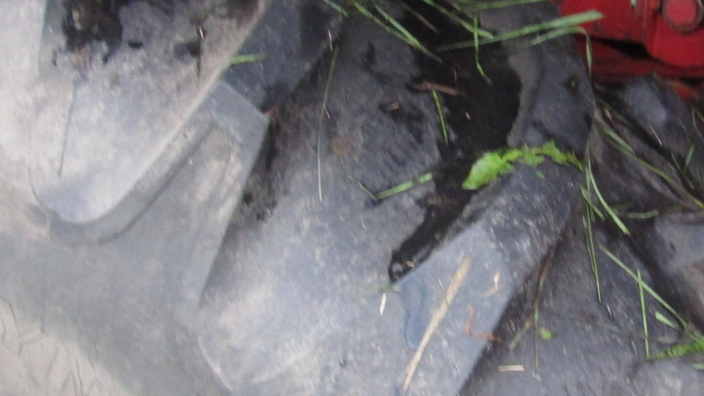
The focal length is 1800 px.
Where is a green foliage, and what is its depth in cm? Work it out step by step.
Position in the image: (512, 157)
Opposite edges: (464, 180), (573, 153)
Apparent size = √((573 - 464)² + (180 - 153)²) = 112 px
Real size ≈ 10.1 cm
Depth = focal length · real size / apparent size = 1800 · 10.1 / 112 = 162.3 cm
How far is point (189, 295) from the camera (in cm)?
158.7
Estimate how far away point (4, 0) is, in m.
1.678
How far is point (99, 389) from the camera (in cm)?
163.0
